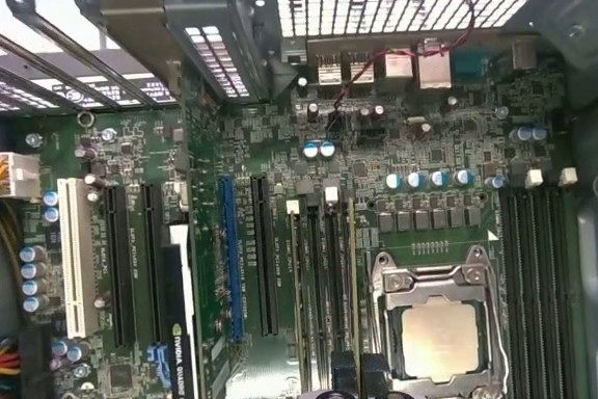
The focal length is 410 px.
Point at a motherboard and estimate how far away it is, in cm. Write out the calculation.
Location: (232, 248)
Opposite edges: (25, 279), (575, 228)
Span in the image = √((575 - 25)² + (279 - 228)²) = 552 px
Actual span ≈ 31.5 cm
Distance = focal length · actual span / span in the image = 410 · 31.5 / 552 = 23.4 cm
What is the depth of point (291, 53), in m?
0.212
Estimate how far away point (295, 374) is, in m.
0.234
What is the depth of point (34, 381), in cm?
21.1
